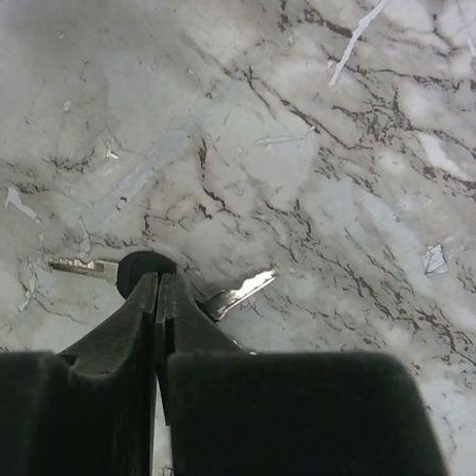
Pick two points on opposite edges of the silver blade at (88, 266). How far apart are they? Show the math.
True span: about 2.8 cm
Edge pixels: (52, 258), (116, 273)
Span in the image = sqrt((116 - 52)^2 + (273 - 258)^2) = 66 px
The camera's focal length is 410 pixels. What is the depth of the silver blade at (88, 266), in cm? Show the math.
Distance = focal length * true span / span in the image = 410 * 2.8 / 66 = 17.4 cm
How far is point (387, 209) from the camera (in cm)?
14.0
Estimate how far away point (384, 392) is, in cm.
3.2
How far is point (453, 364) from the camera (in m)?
0.153
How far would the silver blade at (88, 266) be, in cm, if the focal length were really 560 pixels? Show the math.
Distance = focal length * true span / span in the image = 560 * 2.8 / 66 = 23.8 cm
